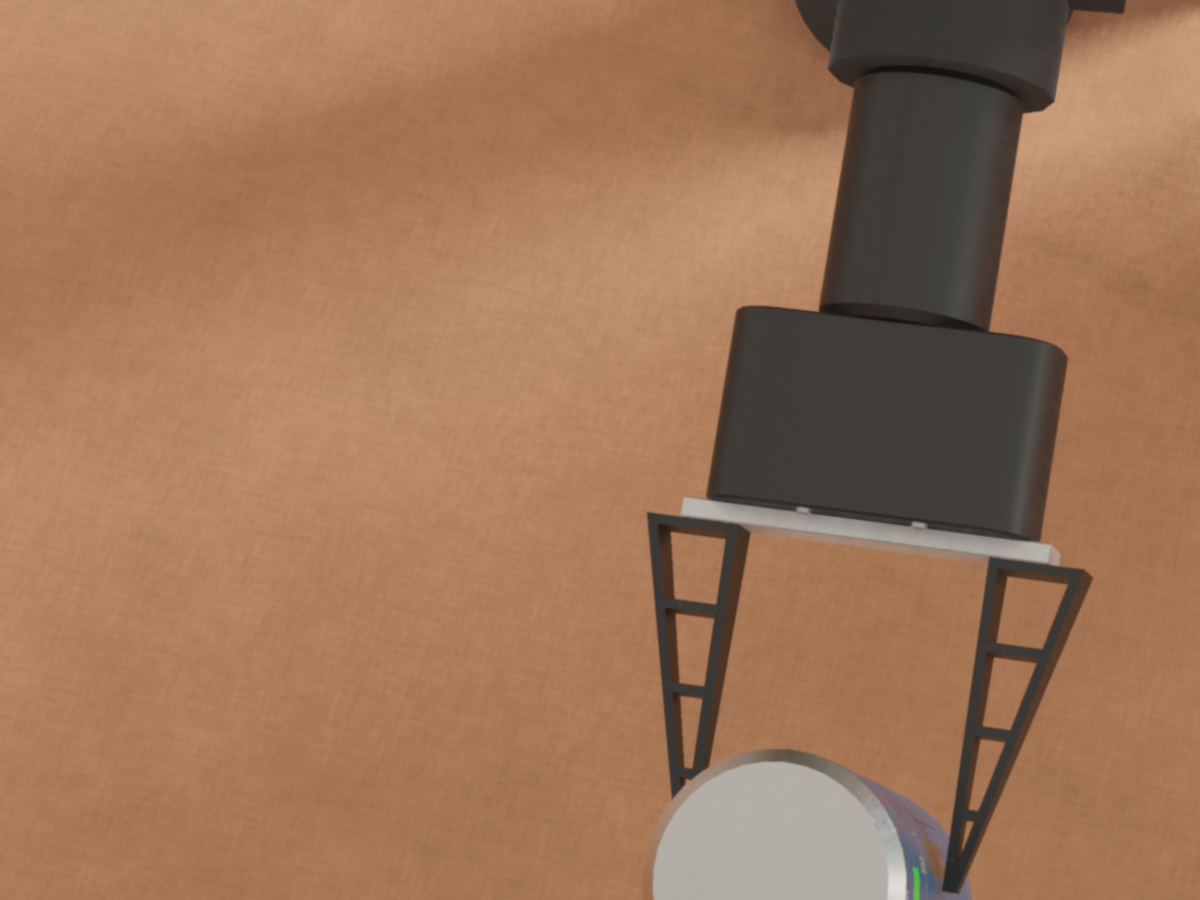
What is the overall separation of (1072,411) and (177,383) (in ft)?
1.096

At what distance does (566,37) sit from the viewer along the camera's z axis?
170.3cm

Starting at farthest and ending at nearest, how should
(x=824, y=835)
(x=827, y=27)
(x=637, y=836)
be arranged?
(x=827, y=27), (x=637, y=836), (x=824, y=835)

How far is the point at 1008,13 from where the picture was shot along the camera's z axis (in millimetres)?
1232

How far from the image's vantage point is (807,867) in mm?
1174

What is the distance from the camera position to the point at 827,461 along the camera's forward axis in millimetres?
1229

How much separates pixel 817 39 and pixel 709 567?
246 millimetres

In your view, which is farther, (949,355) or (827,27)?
(827,27)

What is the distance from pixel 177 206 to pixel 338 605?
194 millimetres

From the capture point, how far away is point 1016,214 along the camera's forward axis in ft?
5.415

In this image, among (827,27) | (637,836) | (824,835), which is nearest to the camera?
(824,835)

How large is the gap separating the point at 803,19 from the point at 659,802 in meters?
0.353

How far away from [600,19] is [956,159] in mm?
495

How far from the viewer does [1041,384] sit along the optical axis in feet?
4.010

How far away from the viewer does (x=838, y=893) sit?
1170 mm

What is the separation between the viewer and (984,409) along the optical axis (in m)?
1.219

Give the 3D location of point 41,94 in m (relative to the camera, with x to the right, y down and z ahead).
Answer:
(-0.219, -0.140, 1.693)

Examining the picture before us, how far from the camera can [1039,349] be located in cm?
122.2

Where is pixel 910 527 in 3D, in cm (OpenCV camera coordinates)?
(8.9, 2.2, 123.0)

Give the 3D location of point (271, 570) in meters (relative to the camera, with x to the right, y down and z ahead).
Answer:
(-0.120, 0.044, 1.569)

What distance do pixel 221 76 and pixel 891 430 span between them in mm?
544

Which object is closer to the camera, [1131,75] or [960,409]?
[960,409]
